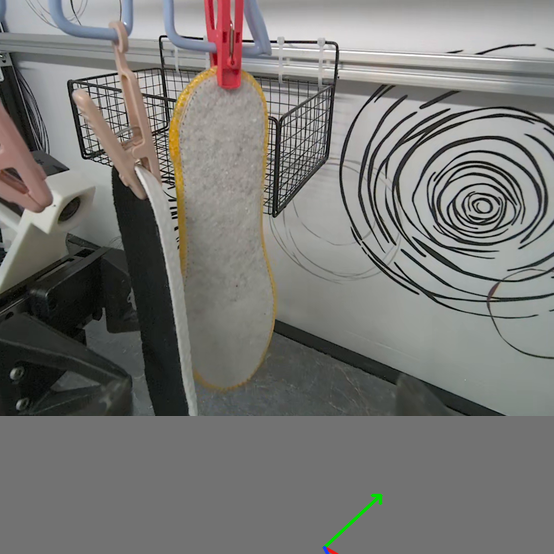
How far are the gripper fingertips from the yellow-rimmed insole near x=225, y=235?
109 millimetres.

